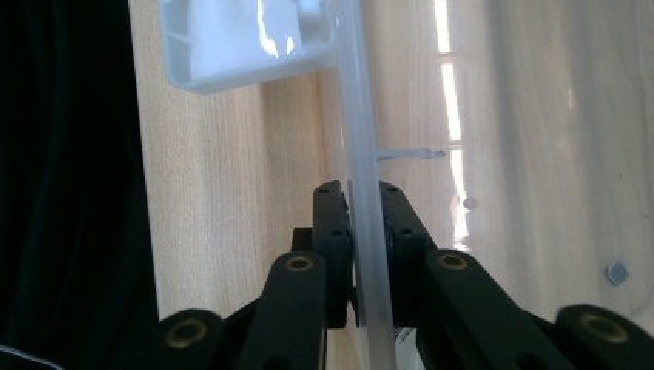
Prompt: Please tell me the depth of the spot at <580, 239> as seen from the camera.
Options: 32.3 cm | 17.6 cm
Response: 17.6 cm

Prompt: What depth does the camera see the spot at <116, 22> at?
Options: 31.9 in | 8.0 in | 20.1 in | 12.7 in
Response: 8.0 in

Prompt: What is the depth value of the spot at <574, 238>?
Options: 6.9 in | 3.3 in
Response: 6.9 in

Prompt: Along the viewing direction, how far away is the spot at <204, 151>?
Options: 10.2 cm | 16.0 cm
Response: 16.0 cm

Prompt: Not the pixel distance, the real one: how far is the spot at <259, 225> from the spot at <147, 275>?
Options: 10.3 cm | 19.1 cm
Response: 10.3 cm

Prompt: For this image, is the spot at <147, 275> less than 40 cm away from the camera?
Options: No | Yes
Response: Yes

